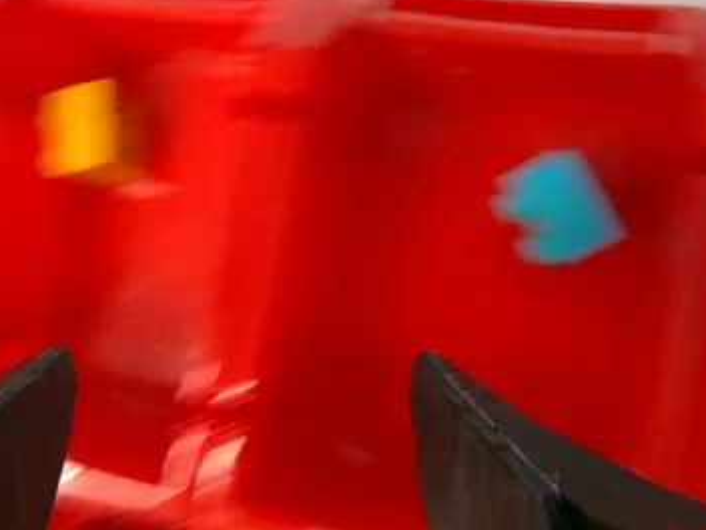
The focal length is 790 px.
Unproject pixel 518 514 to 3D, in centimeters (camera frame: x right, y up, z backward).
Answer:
(1.7, -2.7, -8.6)

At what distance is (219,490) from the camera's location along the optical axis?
21.5 centimetres

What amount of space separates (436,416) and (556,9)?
6.65 inches

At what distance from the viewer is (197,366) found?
0.722 ft

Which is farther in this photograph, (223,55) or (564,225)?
(223,55)

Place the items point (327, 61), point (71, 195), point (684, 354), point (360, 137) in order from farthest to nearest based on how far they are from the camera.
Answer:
point (71, 195)
point (360, 137)
point (327, 61)
point (684, 354)

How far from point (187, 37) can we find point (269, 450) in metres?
0.148

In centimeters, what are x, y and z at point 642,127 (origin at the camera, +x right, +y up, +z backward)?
(9.4, 4.5, -27.0)

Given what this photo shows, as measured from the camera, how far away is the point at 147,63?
304 mm

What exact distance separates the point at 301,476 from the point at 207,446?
0.145 feet

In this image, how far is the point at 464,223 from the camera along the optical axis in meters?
0.284

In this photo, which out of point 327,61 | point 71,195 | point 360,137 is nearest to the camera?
point 327,61

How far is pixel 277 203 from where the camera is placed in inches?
8.62

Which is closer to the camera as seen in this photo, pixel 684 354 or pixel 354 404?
pixel 684 354

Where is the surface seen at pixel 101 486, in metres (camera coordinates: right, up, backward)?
(-0.074, -0.066, -0.225)

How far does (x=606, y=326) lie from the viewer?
0.896ft

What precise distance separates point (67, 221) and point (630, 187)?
21.0 cm

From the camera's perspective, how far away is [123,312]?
1.010 feet

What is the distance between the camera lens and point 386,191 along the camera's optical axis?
0.289m

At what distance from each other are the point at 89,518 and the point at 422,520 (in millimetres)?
142

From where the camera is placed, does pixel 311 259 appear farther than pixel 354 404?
No

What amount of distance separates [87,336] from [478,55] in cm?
18.4

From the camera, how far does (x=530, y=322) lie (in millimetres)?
279
